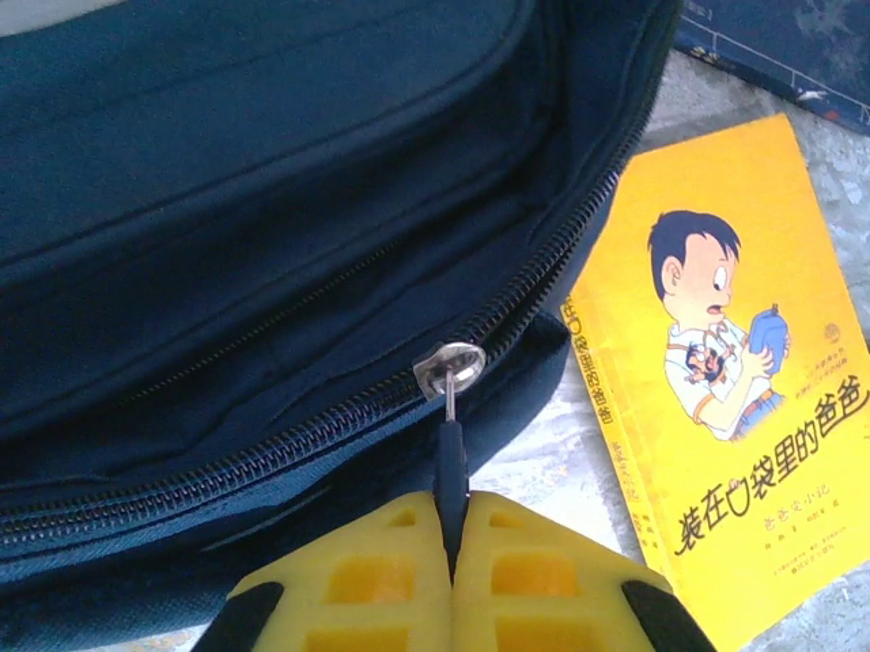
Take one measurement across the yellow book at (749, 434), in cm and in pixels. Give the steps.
Physical size: about 20.9 cm
Edges: (654, 151), (805, 598)
Size in pixels = sqrt((805 - 654)^2 + (598 - 151)^2) = 472 px
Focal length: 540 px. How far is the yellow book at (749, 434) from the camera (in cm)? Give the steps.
Depth = focal length * physical size / size in pixels = 540 * 20.9 / 472 = 23.9 cm
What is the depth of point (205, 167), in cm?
15.7
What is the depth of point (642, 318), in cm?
21.8
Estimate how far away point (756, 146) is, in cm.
24.4
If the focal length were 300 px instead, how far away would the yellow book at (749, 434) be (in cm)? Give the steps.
Depth = focal length * physical size / size in pixels = 300 * 20.9 / 472 = 13.3 cm
